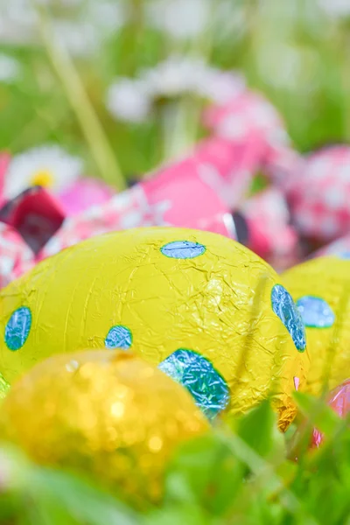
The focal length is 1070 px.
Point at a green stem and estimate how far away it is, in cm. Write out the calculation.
Location: (80, 105)
Edge pixels: (37, 7), (119, 189)
Apparent size = √((119 - 37)² + (189 - 7)²) = 200 px
Real size ≈ 5.5 cm
Depth = focal length · real size / apparent size = 1070 · 5.5 / 200 = 29.4 cm
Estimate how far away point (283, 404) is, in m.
0.168
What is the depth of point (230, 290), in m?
0.168
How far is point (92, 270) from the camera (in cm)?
17.1
